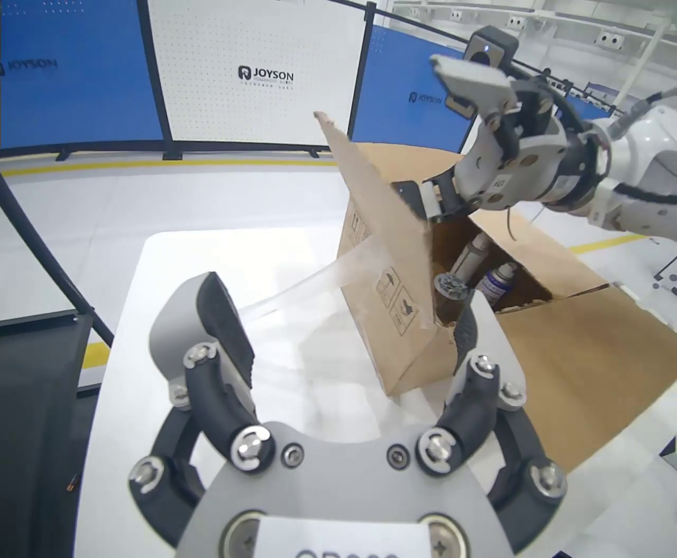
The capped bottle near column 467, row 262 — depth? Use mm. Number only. 447
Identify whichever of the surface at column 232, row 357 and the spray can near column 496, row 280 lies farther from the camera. spray can near column 496, row 280
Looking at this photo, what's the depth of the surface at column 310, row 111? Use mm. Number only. 2059
